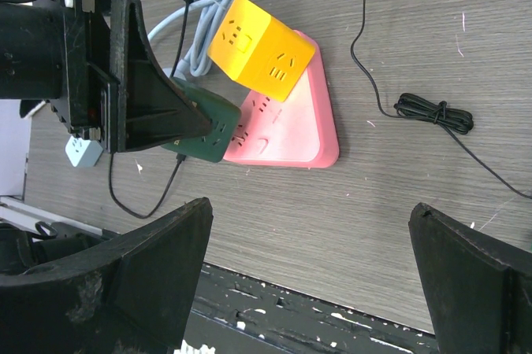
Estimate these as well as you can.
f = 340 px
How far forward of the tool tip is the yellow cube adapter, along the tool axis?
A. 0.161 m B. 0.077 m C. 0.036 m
A.
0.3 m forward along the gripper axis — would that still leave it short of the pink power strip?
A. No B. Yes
A.
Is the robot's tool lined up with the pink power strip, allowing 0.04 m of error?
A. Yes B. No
B.
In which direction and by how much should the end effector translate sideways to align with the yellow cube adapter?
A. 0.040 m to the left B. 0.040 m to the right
A.
